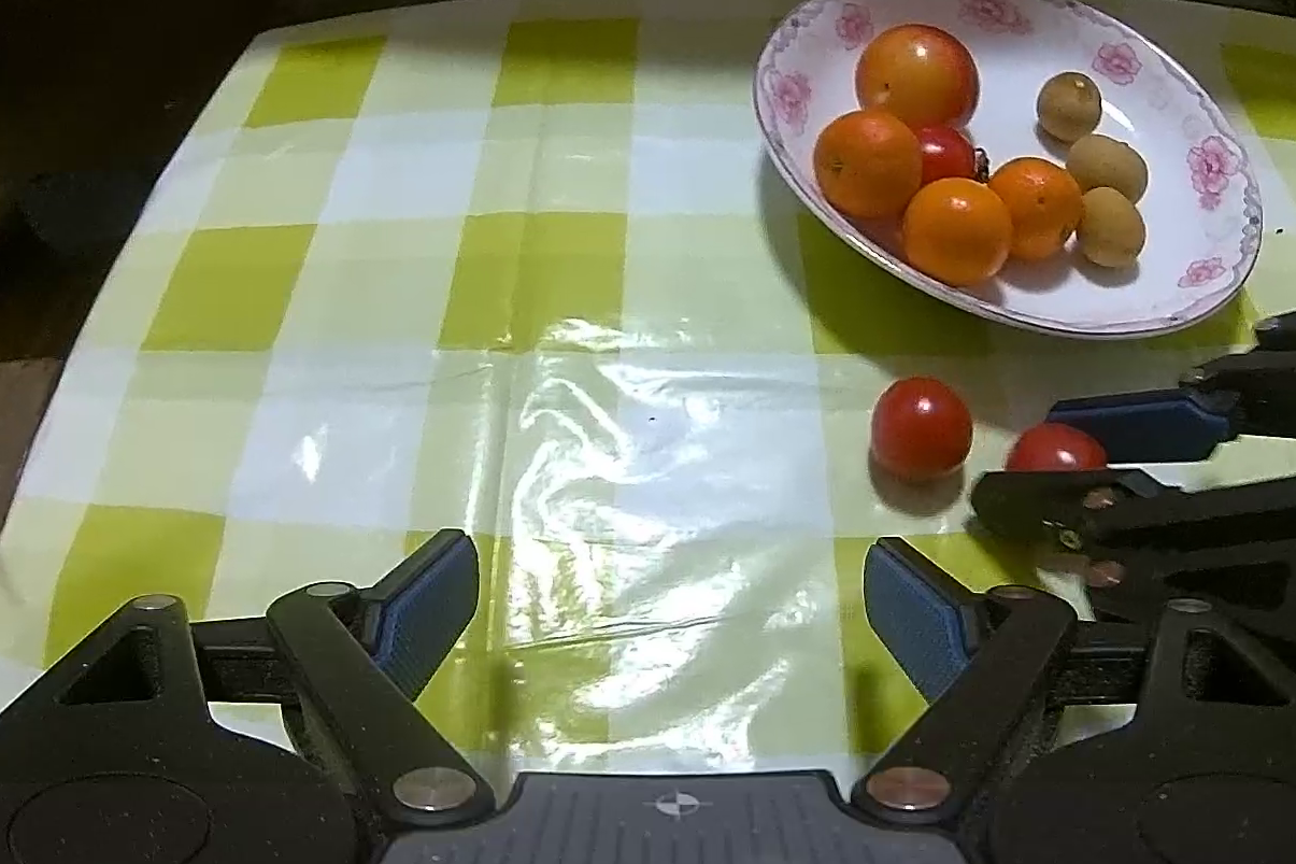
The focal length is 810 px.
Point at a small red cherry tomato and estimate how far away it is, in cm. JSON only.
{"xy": [921, 427], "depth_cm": 19.7}
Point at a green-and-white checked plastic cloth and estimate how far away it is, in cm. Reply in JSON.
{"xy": [490, 267], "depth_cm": 25.3}
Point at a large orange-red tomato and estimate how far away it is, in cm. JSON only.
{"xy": [914, 72], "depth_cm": 24.7}
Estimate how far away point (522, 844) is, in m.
0.055
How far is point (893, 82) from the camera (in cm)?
25.0
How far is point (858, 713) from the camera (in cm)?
17.8
